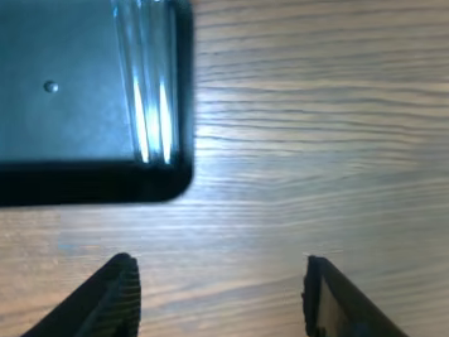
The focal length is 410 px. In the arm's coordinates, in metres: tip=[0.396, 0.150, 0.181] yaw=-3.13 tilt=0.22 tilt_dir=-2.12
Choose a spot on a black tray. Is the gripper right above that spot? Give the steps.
Black tray: pixel (46, 86)
Spot straight below the gripper: (192, 118)
Error right in the image: about -0.094 m
Error up in the image: about 0.017 m
Image right, in the arm's axes = (cos(yaw), sin(yaw)) = (cos(-3.13), sin(-3.13)) = (-1.000, -0.012)
Image up, in the arm's axes = (-sin(yaw), cos(yaw)) = (0.012, -1.000)
Move = error right * image right + error up * image up = -0.094 * (-1.000, -0.012) + 0.017 * (0.012, -1.000) = (0.094, -0.016) m
Target = tip + move = (0.396, 0.150) + (0.094, -0.016) = (0.490, 0.134) m
Distance to move = sqrt(0.094^2 + (-0.016)^2) = 0.095 m
Lined up (within 0.02 m)? 0.095 >= 0.02, so no
